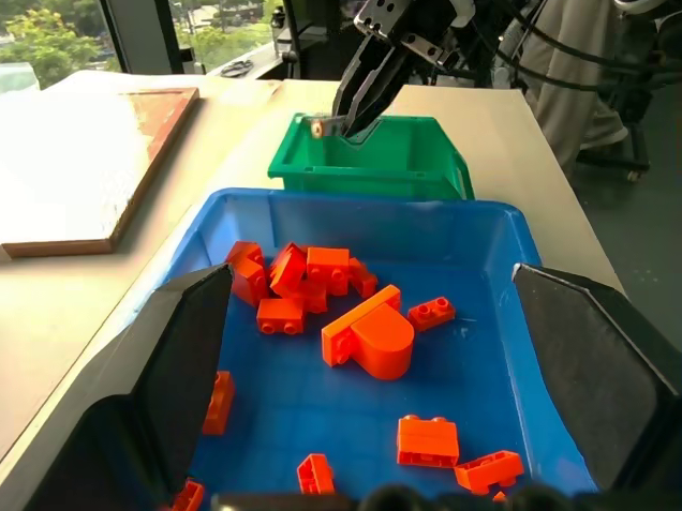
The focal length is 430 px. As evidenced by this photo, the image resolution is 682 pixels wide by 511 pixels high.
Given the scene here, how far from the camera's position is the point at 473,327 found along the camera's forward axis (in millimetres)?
282

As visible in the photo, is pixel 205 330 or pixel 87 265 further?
pixel 87 265

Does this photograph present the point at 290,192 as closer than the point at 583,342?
No

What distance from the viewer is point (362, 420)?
0.766ft

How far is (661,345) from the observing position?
0.202 ft

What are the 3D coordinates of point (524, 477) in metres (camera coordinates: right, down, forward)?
(0.091, 0.110, 0.205)

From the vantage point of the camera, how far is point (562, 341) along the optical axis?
78mm

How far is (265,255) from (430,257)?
0.428 ft

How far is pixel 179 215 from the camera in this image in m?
0.400

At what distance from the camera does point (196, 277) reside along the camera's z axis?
3.25 inches

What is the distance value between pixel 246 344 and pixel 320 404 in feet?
0.216

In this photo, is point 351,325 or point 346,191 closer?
point 351,325

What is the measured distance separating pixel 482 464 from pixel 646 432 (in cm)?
16.4

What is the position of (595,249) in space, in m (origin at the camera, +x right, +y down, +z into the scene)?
(0.215, -0.005, 0.353)

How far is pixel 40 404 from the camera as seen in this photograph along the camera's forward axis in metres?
0.247

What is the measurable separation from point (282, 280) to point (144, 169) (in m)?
0.246

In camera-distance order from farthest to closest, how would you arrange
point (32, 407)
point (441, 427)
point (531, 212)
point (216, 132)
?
1. point (216, 132)
2. point (531, 212)
3. point (32, 407)
4. point (441, 427)

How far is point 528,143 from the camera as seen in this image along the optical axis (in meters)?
0.517

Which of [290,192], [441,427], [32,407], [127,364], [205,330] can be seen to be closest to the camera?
[127,364]

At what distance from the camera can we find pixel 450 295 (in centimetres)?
30.5

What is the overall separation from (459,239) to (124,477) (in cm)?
28.8

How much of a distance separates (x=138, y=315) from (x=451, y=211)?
26.6cm

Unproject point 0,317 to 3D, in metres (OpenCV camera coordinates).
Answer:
(-0.247, 0.045, 0.302)
